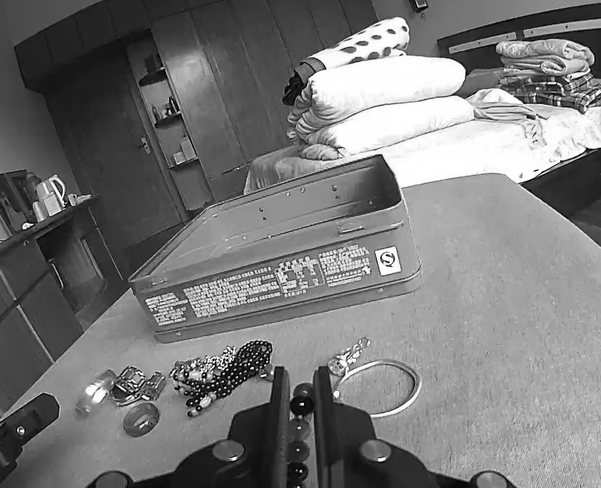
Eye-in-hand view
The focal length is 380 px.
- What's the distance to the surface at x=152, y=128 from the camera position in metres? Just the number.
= 3.56
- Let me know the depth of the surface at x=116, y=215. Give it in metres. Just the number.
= 3.71
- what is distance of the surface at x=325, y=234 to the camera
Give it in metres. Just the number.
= 0.27
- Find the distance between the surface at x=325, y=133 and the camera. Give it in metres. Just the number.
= 1.31
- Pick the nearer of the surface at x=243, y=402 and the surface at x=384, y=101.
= surface at x=243, y=402
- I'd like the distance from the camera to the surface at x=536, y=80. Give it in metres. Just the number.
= 1.40
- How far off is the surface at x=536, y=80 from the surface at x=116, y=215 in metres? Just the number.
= 3.86
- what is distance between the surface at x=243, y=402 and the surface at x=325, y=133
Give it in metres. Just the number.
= 1.21
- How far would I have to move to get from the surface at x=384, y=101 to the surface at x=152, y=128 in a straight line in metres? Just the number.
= 3.03
